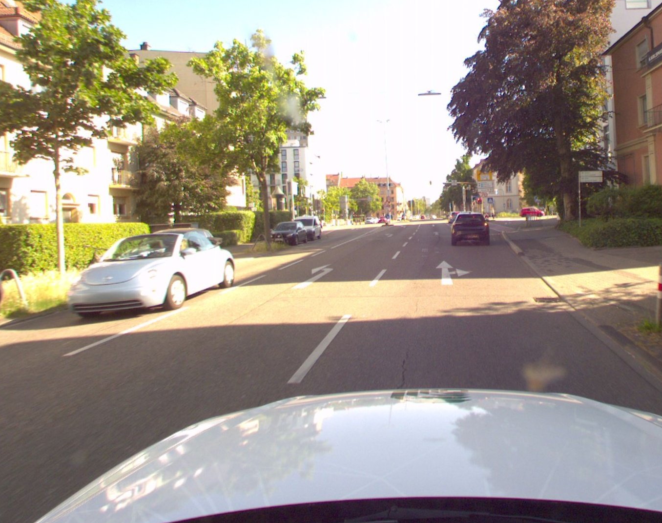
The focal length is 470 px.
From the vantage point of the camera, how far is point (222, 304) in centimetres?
954

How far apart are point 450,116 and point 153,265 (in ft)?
79.9

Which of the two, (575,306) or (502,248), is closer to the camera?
(575,306)

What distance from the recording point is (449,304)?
7.86 meters

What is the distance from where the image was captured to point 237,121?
80.6 feet

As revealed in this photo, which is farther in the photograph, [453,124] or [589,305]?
[453,124]

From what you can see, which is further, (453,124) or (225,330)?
(453,124)

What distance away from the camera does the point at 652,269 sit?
9440mm

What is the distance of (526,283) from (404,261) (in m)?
5.64

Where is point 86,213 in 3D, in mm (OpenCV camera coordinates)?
(-14109, -3034, 31634)

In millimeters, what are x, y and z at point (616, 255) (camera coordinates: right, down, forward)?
(8454, -105, 12737)

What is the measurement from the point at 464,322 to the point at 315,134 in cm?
2395

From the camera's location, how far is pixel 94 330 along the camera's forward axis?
8.36 metres

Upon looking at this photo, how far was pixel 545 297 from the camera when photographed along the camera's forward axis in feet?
27.0

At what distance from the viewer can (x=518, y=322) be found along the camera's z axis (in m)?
6.42

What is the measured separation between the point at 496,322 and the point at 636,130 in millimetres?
25215

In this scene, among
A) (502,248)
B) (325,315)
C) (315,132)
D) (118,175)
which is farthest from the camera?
(118,175)

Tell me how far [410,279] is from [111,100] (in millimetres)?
7989

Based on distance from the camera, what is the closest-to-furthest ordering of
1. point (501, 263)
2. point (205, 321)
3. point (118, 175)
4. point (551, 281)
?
point (205, 321) → point (551, 281) → point (501, 263) → point (118, 175)

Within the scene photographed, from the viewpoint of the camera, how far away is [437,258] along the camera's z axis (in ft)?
51.7

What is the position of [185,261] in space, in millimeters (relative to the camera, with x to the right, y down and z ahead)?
(-2708, -59, 10063)

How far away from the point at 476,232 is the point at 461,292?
11816 mm

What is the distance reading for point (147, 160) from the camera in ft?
113
